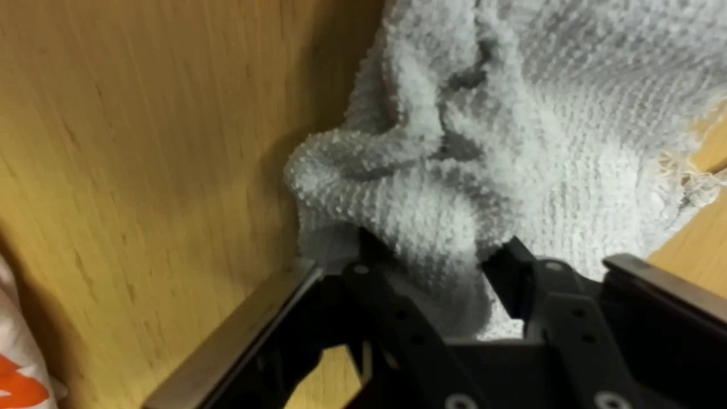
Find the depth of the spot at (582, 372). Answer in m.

0.073 m.

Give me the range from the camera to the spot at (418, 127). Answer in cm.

Roughly 12.5 cm.

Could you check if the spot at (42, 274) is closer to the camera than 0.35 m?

Yes.

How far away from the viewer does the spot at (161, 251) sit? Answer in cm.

The camera is 18.7 cm from the spot at (161, 251).

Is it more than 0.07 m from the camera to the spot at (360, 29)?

Yes.

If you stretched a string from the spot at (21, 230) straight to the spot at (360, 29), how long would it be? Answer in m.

Straight line: 0.159 m.

